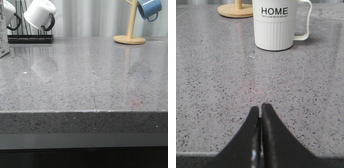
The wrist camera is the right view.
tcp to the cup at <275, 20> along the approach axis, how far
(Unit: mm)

231 millimetres

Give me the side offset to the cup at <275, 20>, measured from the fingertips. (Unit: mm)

right: 25 millimetres

